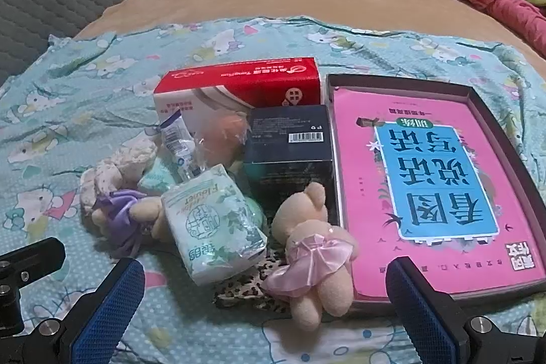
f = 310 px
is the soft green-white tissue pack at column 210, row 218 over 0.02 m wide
yes
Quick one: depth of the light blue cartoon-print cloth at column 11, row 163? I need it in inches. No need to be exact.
14 in
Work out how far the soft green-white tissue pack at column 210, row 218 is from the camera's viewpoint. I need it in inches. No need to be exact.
8 in
